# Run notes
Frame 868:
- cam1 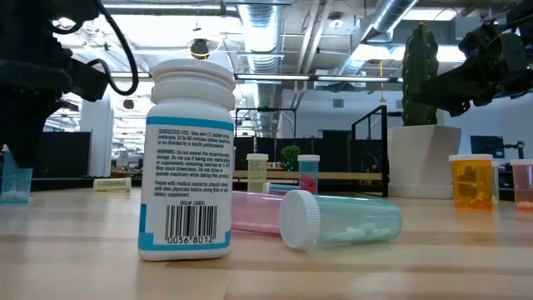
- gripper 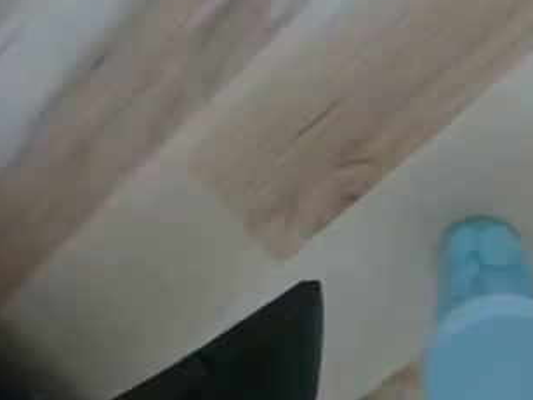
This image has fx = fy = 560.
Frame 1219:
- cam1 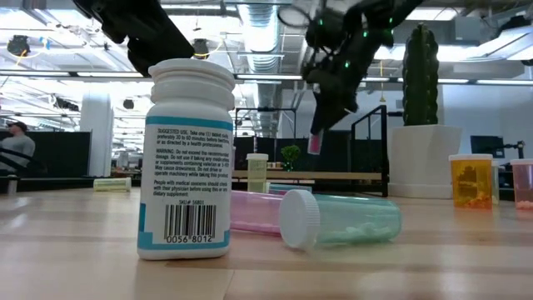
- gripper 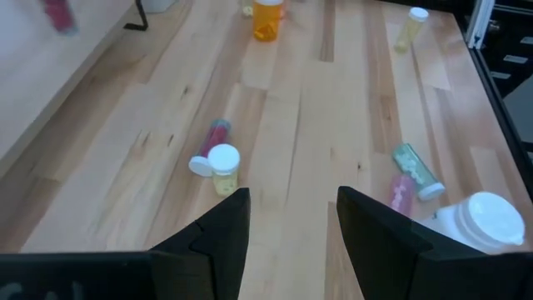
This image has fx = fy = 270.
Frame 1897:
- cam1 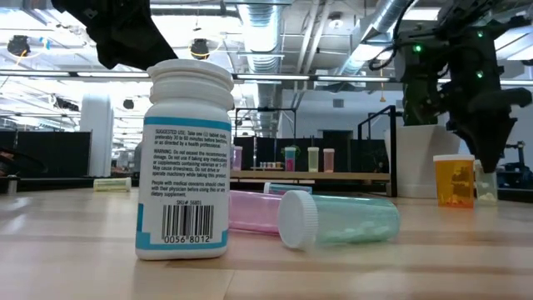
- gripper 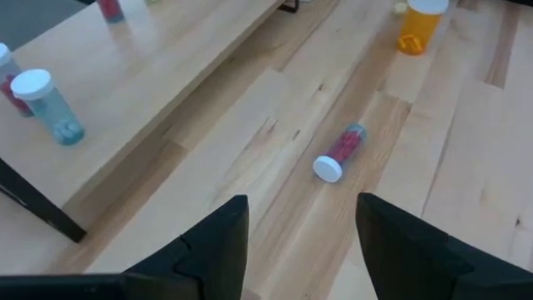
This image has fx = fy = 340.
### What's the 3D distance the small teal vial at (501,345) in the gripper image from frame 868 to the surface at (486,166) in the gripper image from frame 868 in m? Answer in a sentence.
In the real scene, the small teal vial at (501,345) in the gripper image from frame 868 and the surface at (486,166) in the gripper image from frame 868 are separated by 0.063 metres, point to point.

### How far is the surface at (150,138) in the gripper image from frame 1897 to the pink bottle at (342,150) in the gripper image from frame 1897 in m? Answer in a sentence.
A straight line from the surface at (150,138) in the gripper image from frame 1897 to the pink bottle at (342,150) in the gripper image from frame 1897 would be 0.195 metres long.

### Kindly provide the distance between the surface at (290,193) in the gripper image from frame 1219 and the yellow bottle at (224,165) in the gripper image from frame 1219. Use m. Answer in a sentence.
The yellow bottle at (224,165) in the gripper image from frame 1219 lies at a distance from the surface at (290,193) in the gripper image from frame 1219 of about 0.089 metres.

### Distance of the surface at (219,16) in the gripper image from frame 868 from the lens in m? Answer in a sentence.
Along the camera's viewing axis, the surface at (219,16) in the gripper image from frame 868 is 0.143 metres out.

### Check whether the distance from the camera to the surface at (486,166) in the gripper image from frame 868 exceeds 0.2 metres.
no

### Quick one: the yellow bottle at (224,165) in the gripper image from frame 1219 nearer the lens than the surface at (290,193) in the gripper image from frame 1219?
yes

